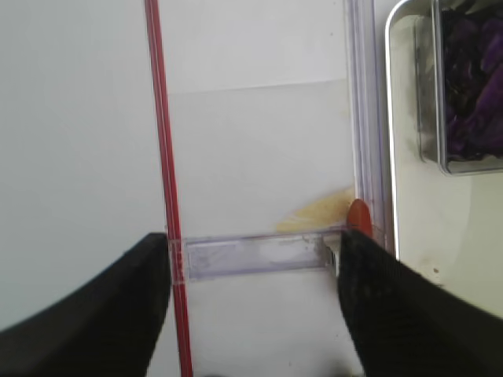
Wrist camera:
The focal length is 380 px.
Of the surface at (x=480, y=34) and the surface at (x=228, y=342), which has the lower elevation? The surface at (x=228, y=342).
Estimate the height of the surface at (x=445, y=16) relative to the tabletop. 0.032 metres.
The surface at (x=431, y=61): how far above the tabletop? 0.025 metres.
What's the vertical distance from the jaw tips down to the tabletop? 0.211 metres.
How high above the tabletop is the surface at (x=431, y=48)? 0.024 metres.
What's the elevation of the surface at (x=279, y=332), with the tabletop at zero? 0.000 metres.
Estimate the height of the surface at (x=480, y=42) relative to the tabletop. 0.029 metres.
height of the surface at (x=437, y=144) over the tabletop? 0.032 metres.
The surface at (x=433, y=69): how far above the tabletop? 0.028 metres.
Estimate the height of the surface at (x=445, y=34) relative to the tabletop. 0.028 metres.
